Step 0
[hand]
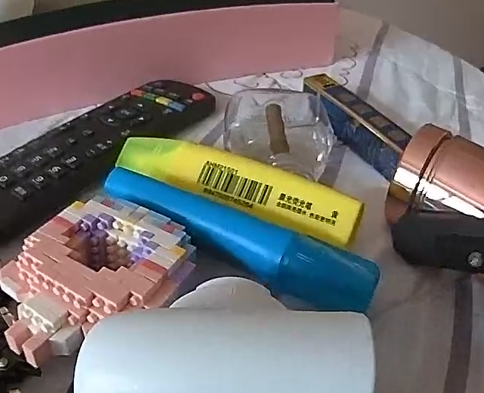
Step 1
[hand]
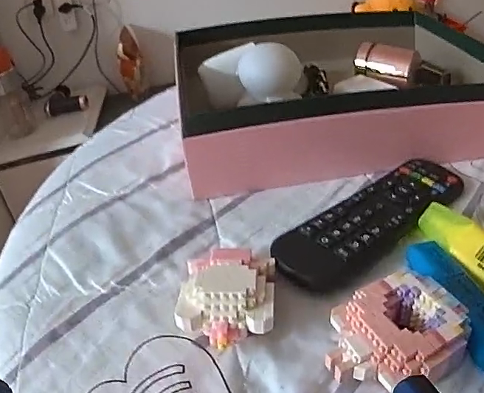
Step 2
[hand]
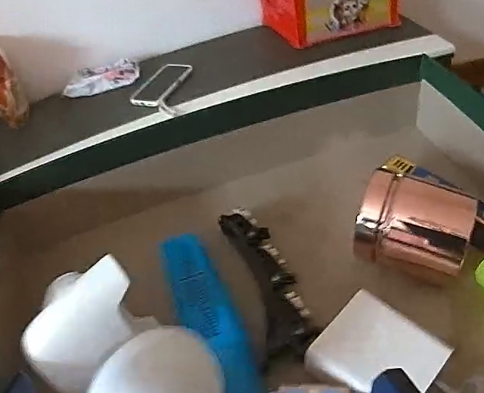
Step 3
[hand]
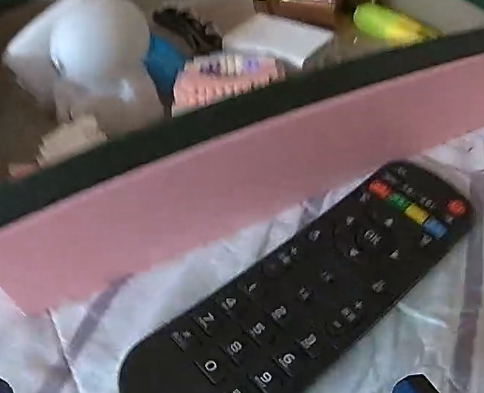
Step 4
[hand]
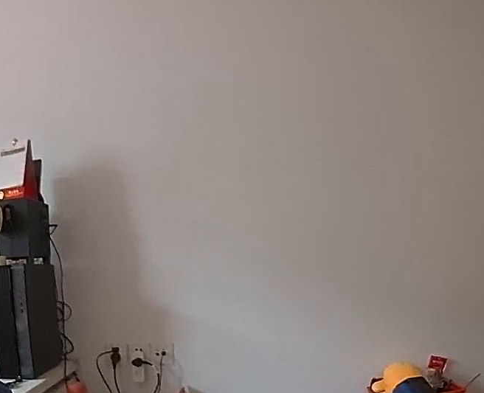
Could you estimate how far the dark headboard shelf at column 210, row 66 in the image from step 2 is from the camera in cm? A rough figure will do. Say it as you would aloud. One hundred five centimetres.
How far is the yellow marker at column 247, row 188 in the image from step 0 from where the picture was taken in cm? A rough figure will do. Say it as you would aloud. Sixteen centimetres.
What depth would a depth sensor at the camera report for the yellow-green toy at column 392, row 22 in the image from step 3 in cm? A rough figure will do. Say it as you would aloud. Twenty-six centimetres.
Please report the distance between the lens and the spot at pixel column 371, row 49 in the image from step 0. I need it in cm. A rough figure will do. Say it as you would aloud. Thirty-three centimetres.
